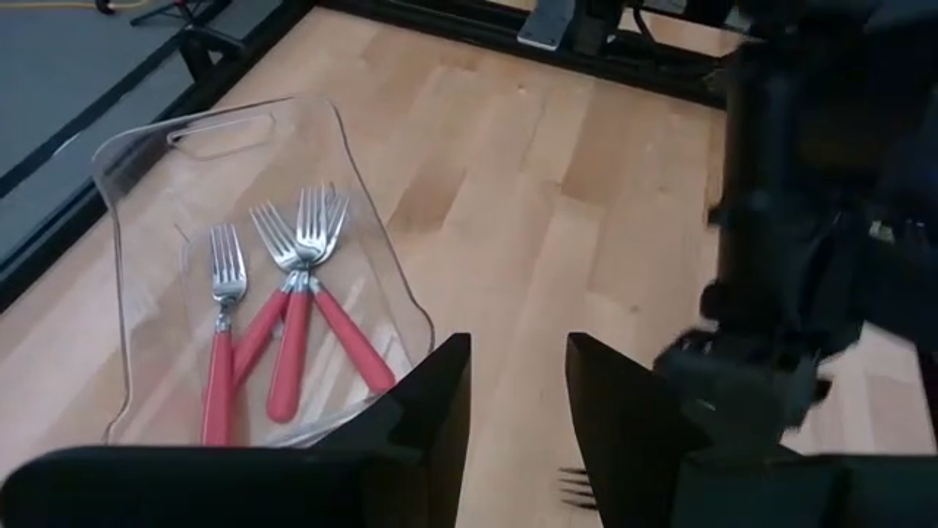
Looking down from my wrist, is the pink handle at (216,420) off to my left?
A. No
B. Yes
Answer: B
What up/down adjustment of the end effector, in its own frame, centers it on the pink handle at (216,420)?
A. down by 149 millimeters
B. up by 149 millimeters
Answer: A
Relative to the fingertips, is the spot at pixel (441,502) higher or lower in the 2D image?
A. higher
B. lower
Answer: B
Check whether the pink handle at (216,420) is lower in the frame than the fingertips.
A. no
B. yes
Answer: B
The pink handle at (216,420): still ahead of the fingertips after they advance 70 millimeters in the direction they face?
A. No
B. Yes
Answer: B
